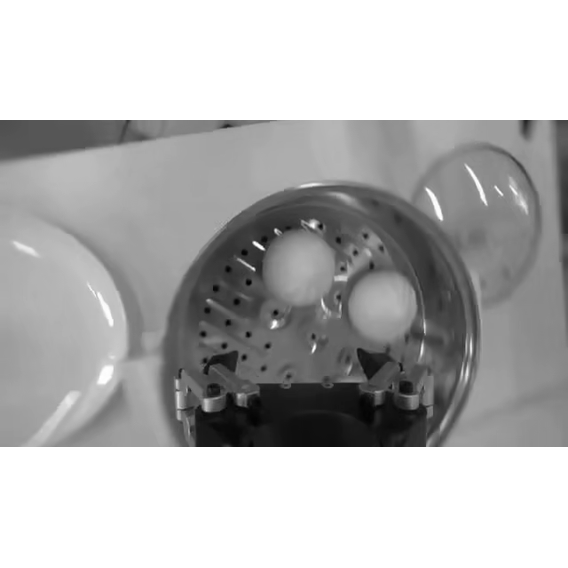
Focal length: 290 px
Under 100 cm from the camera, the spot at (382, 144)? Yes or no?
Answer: yes
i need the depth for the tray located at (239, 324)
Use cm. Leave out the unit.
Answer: 30.5
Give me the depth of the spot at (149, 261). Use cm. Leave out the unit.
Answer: 41.0
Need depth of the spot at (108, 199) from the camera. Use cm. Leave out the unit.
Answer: 38.9
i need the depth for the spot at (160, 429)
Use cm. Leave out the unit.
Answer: 24.5
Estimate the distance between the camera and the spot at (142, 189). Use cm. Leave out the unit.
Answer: 39.8
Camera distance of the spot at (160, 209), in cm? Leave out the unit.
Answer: 40.6
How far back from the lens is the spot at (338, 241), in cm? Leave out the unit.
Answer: 32.0
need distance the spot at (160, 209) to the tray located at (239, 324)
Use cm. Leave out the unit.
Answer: 21.9
